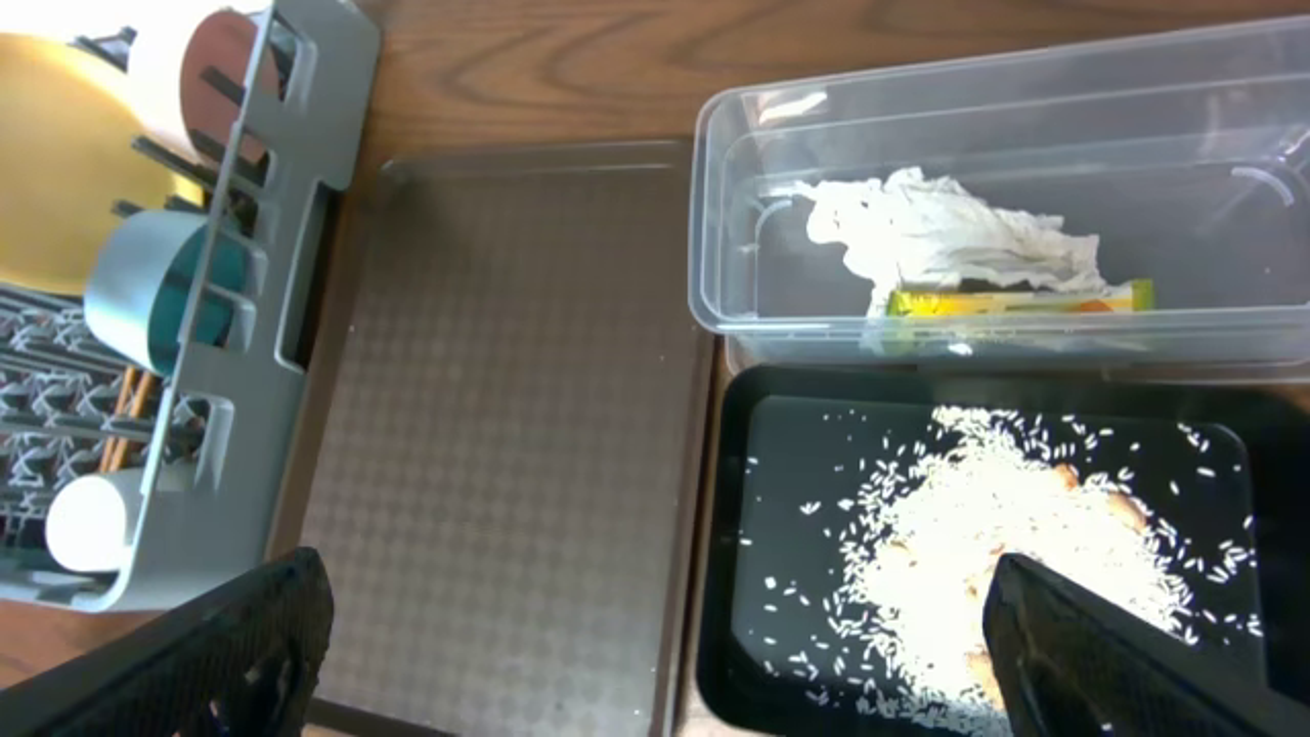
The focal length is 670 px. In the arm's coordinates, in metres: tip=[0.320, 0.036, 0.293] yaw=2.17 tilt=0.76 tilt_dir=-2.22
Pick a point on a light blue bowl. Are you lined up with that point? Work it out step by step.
Light blue bowl: pixel (156, 297)
Where the gripper would land if lowered vertically: (806, 572)
Error right in the image: about -0.365 m
Error up in the image: about 0.155 m
Image right, in the arm's axes = (cos(yaw), sin(yaw)) = (cos(2.17), sin(2.17)) = (-0.564, 0.826)
Image up, in the arm's axes = (-sin(yaw), cos(yaw)) = (-0.826, -0.564)
Move = error right * image right + error up * image up = -0.365 * (-0.564, 0.826) + 0.155 * (-0.826, -0.564) = (0.078, -0.389) m
Target = tip + move = (0.320, 0.036) + (0.078, -0.389) = (0.398, -0.353) m
Distance to move = sqrt(0.078^2 + (-0.389)^2) = 0.397 m
Lined up (within 0.02 m)? 0.397 >= 0.02, so no
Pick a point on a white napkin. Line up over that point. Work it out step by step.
White napkin: pixel (942, 226)
Where the gripper would land if lowered vertically: (806, 572)
Error right in the image: about 0.088 m
Error up in the image: about 0.187 m
Image right, in the arm's axes = (cos(yaw), sin(yaw)) = (cos(2.17), sin(2.17)) = (-0.564, 0.826)
Image up, in the arm's axes = (-sin(yaw), cos(yaw)) = (-0.826, -0.564)
Move = error right * image right + error up * image up = 0.088 * (-0.564, 0.826) + 0.187 * (-0.826, -0.564) = (-0.204, -0.033) m
Target = tip + move = (0.320, 0.036) + (-0.204, -0.033) = (0.116, 0.003) m
Distance to move = sqrt((-0.204)^2 + (-0.033)^2) = 0.207 m
Lined up to begin with (within 0.02 m)? 0.207 >= 0.02, so no
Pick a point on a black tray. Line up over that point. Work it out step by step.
Black tray: pixel (789, 443)
Where the gripper would land if lowered vertically: (806, 572)
Error right in the image: about -0.006 m
Error up in the image: about 0.072 m
Image right, in the arm's axes = (cos(yaw), sin(yaw)) = (cos(2.17), sin(2.17)) = (-0.564, 0.826)
Image up, in the arm's axes = (-sin(yaw), cos(yaw)) = (-0.826, -0.564)
Move = error right * image right + error up * image up = -0.006 * (-0.564, 0.826) + 0.072 * (-0.826, -0.564) = (-0.056, -0.046) m
Target = tip + move = (0.320, 0.036) + (-0.056, -0.046) = (0.264, -0.010) m
Distance to move = sqrt((-0.056)^2 + (-0.046)^2) = 0.072 m
Lined up to begin with (within 0.02 m)? 0.072 >= 0.02, so no
